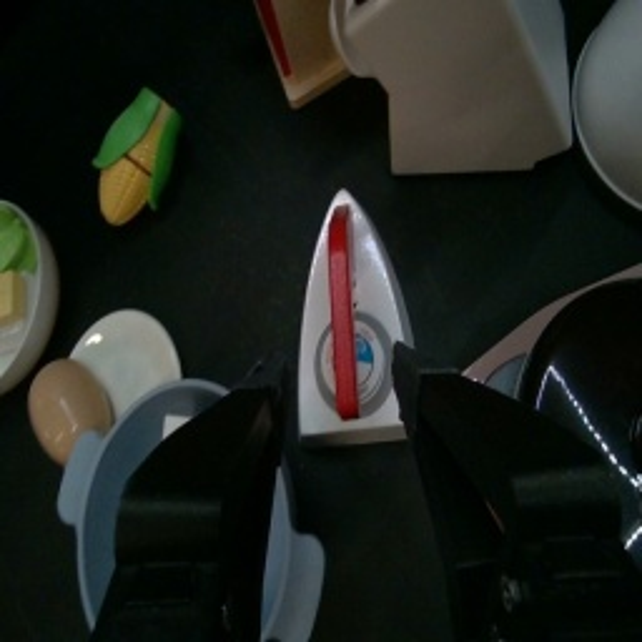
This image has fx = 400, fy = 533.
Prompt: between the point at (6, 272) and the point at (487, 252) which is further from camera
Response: point at (6, 272)

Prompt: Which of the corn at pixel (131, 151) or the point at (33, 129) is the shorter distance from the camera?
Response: corn at pixel (131, 151)

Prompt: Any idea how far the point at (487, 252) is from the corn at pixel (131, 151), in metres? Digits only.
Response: 0.25

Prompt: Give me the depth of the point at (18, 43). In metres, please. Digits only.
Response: 0.39

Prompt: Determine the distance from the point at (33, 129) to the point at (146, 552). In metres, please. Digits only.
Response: 0.40

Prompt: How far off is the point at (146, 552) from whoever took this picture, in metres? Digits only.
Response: 0.07

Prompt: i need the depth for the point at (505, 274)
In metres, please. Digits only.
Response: 0.25

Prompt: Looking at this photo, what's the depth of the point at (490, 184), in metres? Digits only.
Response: 0.26

